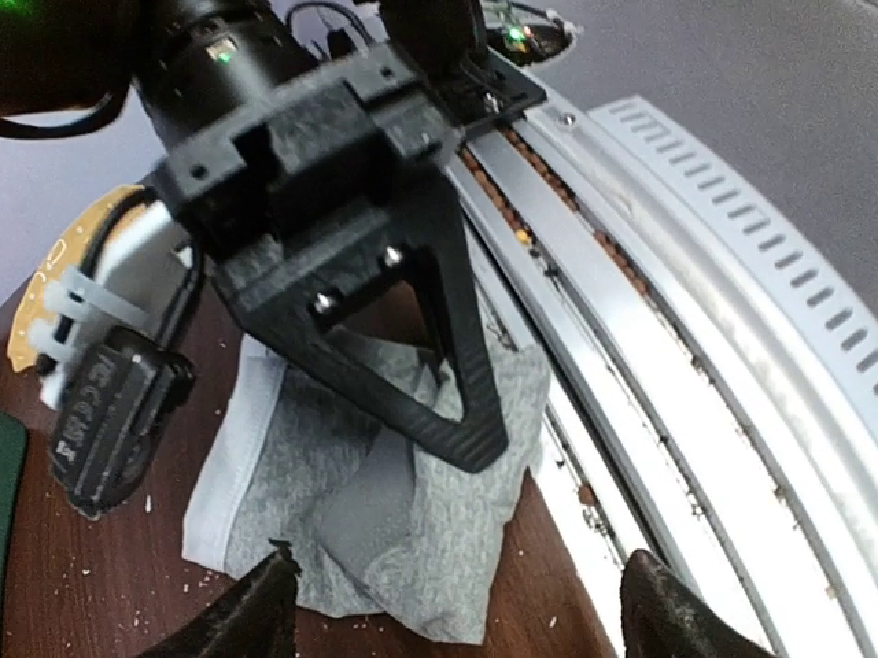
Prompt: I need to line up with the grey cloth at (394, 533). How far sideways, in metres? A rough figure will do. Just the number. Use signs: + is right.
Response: -0.02

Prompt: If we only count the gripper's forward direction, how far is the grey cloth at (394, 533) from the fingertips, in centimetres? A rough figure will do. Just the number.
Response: 3

